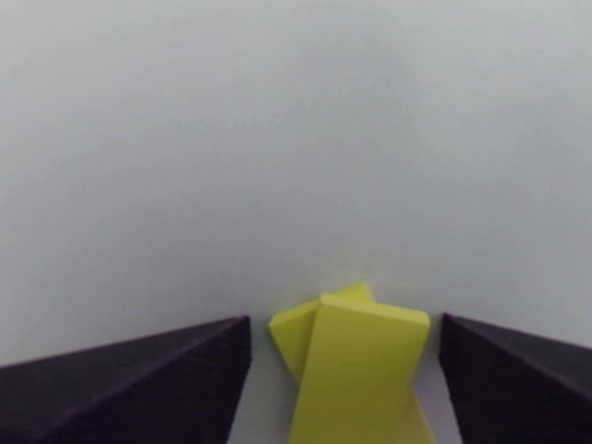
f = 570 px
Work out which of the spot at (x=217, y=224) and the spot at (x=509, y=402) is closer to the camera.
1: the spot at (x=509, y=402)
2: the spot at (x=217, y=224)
1: the spot at (x=509, y=402)
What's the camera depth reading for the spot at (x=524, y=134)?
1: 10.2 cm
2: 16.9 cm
1: 10.2 cm
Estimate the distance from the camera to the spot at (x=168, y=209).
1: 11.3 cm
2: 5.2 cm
1: 11.3 cm
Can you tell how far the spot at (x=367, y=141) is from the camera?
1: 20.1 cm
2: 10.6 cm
2: 10.6 cm
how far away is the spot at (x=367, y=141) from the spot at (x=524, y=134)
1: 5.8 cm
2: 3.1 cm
2: 3.1 cm
